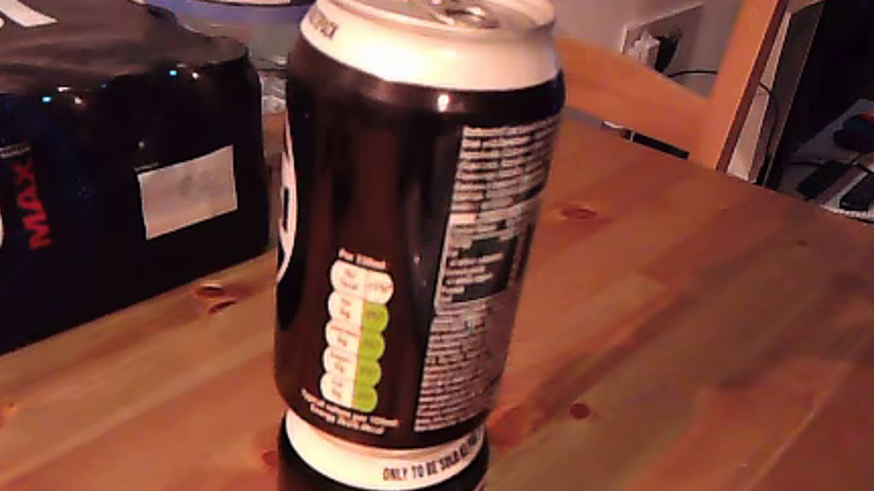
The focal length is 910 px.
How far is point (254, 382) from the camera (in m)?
0.457
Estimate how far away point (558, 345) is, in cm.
51.0
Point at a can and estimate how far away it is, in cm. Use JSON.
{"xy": [426, 80], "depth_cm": 18.5}
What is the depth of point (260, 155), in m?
0.527
